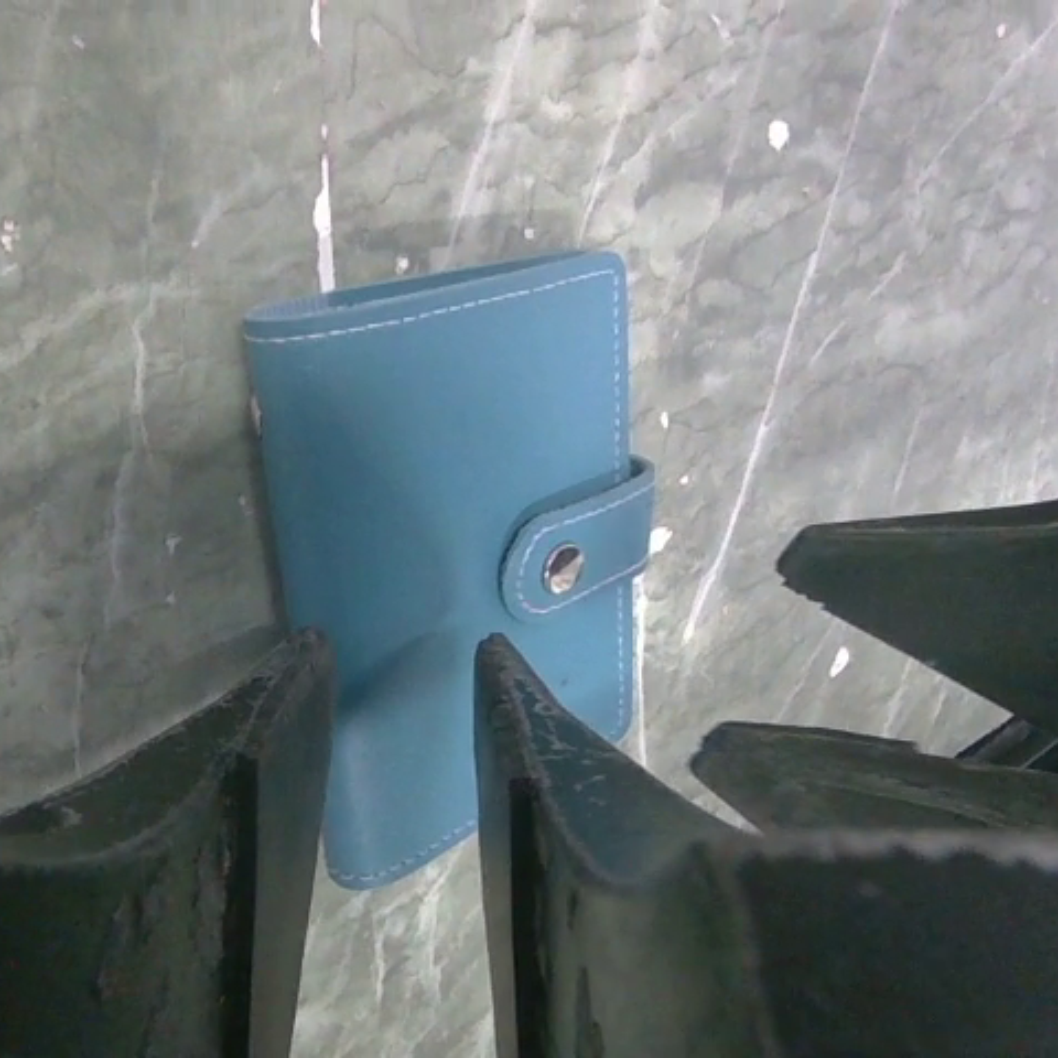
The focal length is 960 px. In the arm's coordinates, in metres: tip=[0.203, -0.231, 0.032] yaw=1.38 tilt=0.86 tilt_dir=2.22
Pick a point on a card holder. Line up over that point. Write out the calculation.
Card holder: at (459, 483)
Going straight down, the gripper lands at: (363, 625)
Gap right in the picture ≈ 0.017 m
Gap up in the picture ≈ 0.022 m
Picture right, in the arm's axes = (cos(yaw), sin(yaw)) = (cos(1.38), sin(1.38)) = (0.190, 0.982)
Picture up, in the arm's axes = (-sin(yaw), cos(yaw)) = (-0.982, 0.190)
Move = gap right * picture right + gap up * picture up = 0.017 * (0.190, 0.982) + 0.022 * (-0.982, 0.190) = (-0.018, 0.021) m
Goal = tip + move = (0.203, -0.231) + (-0.018, 0.021) = (0.185, -0.210) m
Length of the move = sqrt((-0.018)^2 + 0.021^2) = 0.028 m
Lined up before moving (within 0.02 m)? 0.028 >= 0.02, so no
